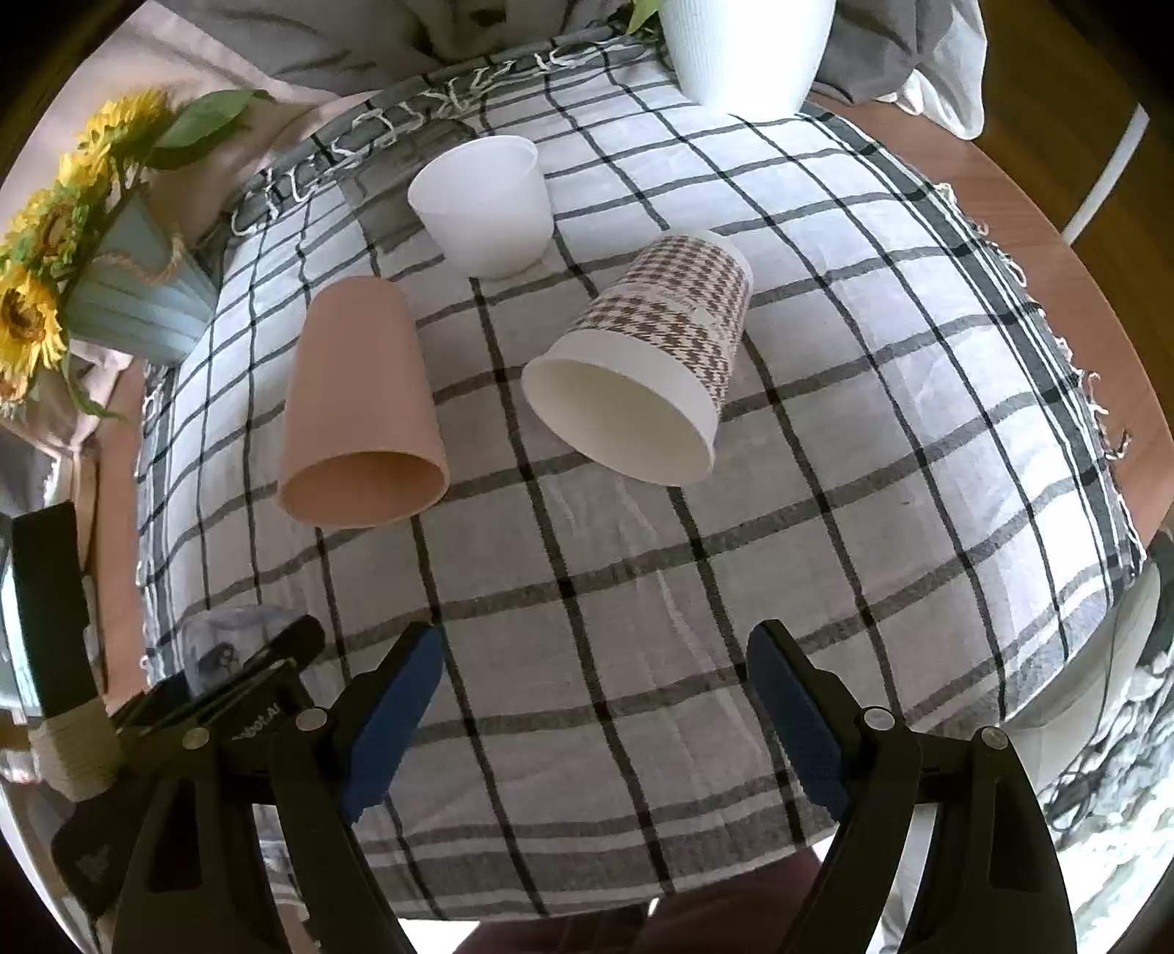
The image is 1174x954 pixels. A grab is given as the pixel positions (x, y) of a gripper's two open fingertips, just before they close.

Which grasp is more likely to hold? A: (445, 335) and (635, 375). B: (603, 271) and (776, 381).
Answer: B

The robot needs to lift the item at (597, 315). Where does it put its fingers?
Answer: [[581, 305], [764, 368]]

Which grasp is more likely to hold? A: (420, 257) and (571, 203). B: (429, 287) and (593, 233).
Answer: A

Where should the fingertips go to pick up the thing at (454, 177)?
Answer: [[414, 245], [565, 178]]

